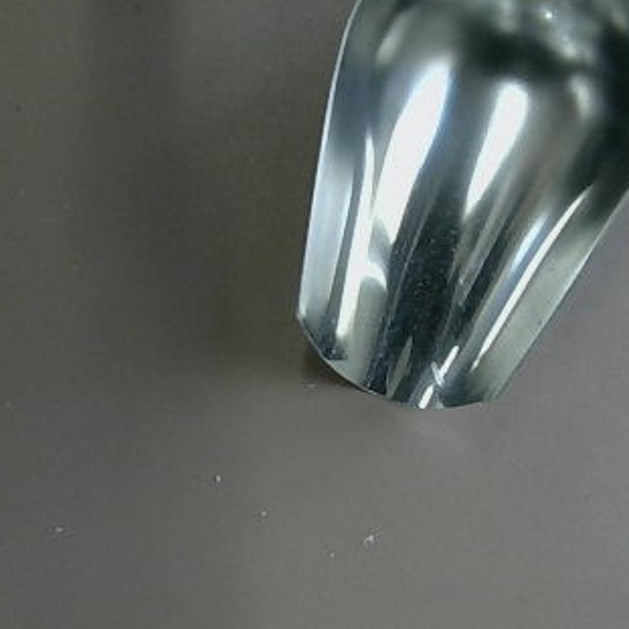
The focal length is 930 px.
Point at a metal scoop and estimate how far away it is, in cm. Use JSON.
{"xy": [494, 112], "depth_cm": 28.8}
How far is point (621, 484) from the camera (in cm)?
31.0
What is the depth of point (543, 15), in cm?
28.0
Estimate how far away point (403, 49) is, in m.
0.28
